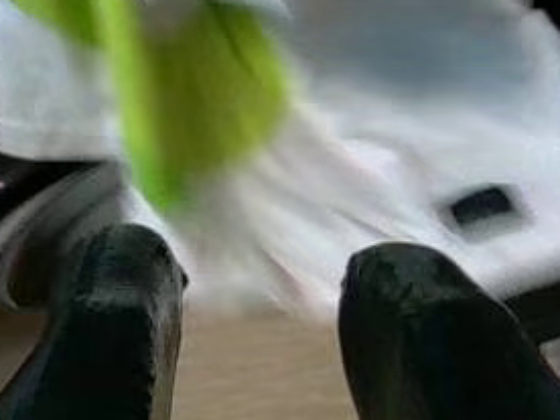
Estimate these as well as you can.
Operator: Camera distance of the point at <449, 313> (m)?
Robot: 0.078
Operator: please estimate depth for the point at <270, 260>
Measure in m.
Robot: 0.353
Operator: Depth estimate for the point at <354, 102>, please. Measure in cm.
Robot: 35.2
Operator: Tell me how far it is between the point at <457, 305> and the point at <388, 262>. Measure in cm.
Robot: 1.6
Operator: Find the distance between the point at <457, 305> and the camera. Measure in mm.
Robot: 80
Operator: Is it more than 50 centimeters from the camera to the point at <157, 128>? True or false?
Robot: False
